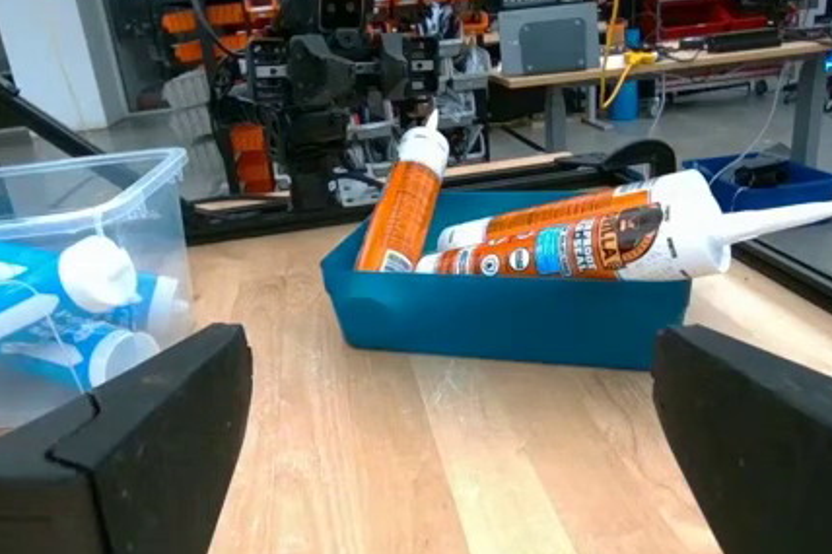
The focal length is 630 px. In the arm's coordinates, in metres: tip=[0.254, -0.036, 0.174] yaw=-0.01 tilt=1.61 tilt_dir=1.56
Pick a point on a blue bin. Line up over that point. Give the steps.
Blue bin: at (504, 323)
Going straight down, the gripper lands: below the image
Error right in the image ≈ 0.049 m
Error up in the image ≈ 0.283 m
Image right, in the arm's axes = (cos(yaw), sin(yaw)) = (cos(-0.01), sin(-0.01)) = (1.000, -0.010)
Image up, in the arm's axes = (-sin(yaw), cos(yaw)) = (0.010, 1.000)
Move = error right × image right + error up × image up = 0.049 × (1.000, -0.010) + 0.283 × (0.010, 1.000) = (0.052, 0.283) m
New position = tip + move = (0.254, -0.036) + (0.052, 0.283) = (0.306, 0.247) m
Length of the move = √(0.052² + 0.283²) = 0.288 m
Lined up before moving (within 0.02 m)? 0.288 ≥ 0.02, so no
